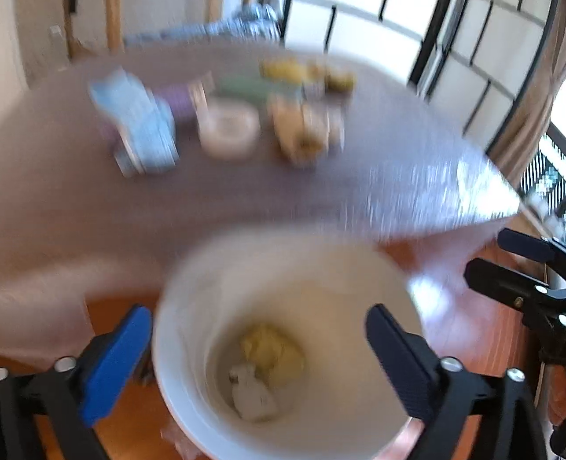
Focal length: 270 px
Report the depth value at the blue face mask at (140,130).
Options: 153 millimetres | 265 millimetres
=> 153 millimetres
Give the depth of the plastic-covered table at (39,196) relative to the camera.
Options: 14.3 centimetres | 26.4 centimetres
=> 14.3 centimetres
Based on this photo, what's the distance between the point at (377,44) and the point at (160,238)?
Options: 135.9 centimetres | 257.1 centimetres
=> 135.9 centimetres
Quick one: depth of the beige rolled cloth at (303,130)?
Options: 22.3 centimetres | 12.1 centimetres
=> 22.3 centimetres
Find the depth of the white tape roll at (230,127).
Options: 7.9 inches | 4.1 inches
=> 7.9 inches
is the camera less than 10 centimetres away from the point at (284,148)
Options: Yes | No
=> No
